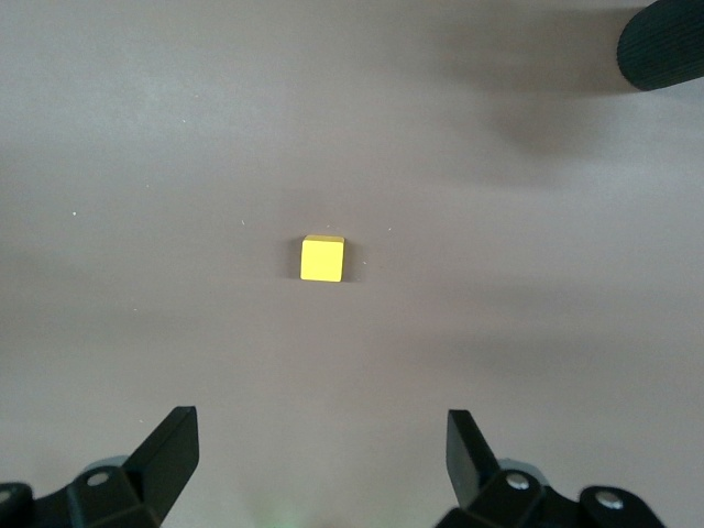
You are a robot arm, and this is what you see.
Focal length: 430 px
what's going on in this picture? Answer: a small yellow block sits on a plain grey surface between and beyond two black gripper fingers, with a dark, rounded, ridged object in the top right corner.
Which is the closer of the two, the surface at column 675, row 466 or the block near column 322, row 259? Answer: block near column 322, row 259
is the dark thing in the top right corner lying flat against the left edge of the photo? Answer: no, the dark thing is at the right edge of the photo, in the top corner.
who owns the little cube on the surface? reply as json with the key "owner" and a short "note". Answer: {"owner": null, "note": "can't tell who owns it from a photo"}
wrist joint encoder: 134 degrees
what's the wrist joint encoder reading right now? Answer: the wrist joint encoder reads 134 degrees.
